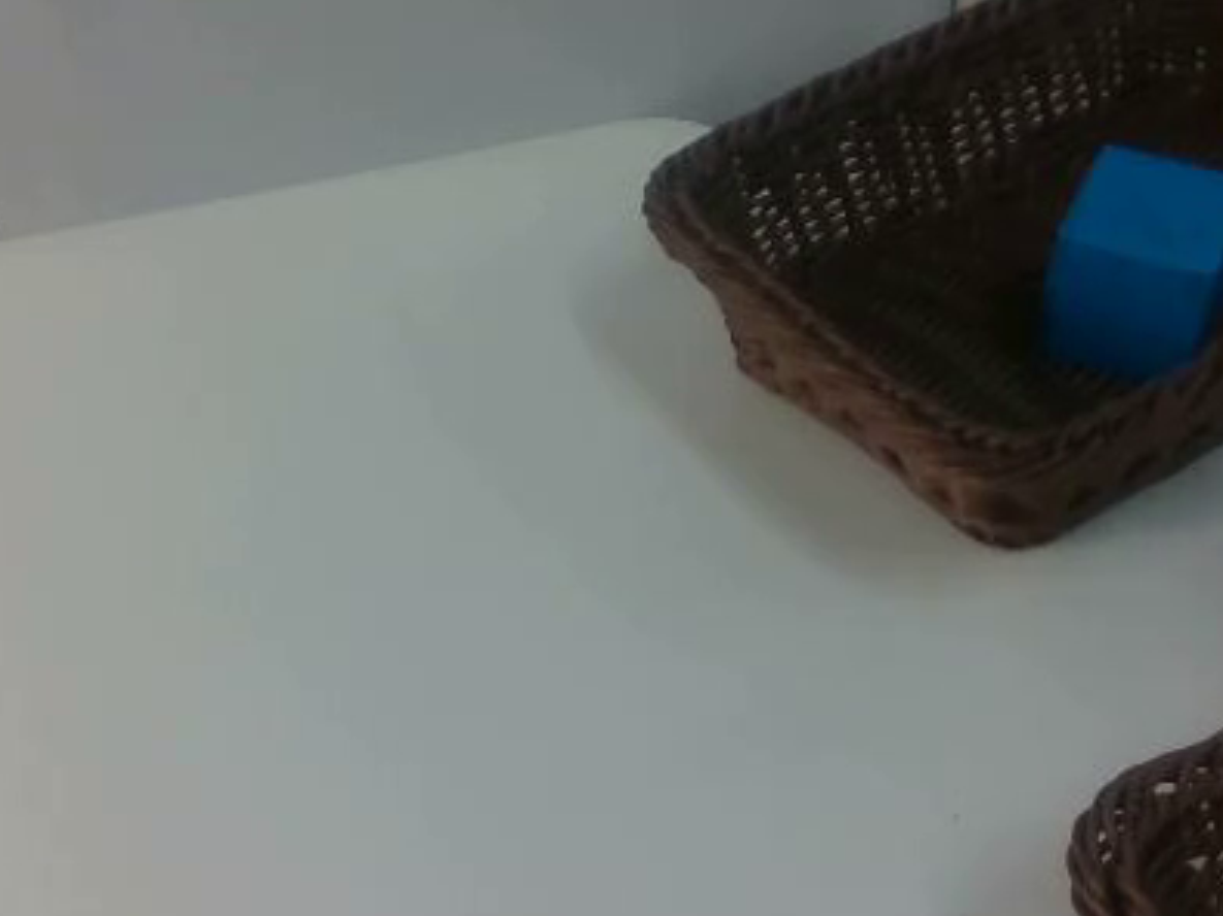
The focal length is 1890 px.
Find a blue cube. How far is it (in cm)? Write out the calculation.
Position in the image: (1150, 230)
Edges: (1112, 371), (1171, 160)
Apparent size = √((1171 - 1112)² + (371 - 160)²) = 219 px
True size ≈ 6.9 cm
Depth = focal length × true size / apparent size = 1890 × 6.9 / 219 = 59.5 cm
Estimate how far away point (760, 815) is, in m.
0.536
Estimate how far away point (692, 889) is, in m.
0.520
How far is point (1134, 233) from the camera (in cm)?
59.1
